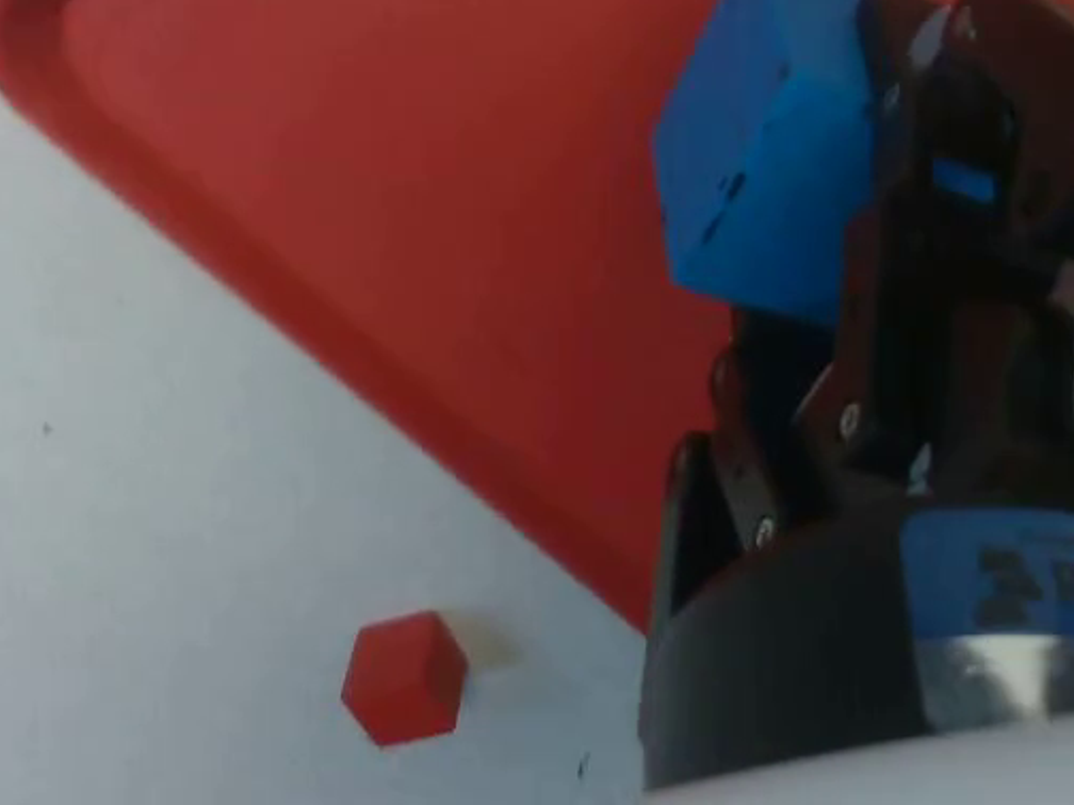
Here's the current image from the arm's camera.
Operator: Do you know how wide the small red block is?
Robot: Something like 4.2 centimeters.
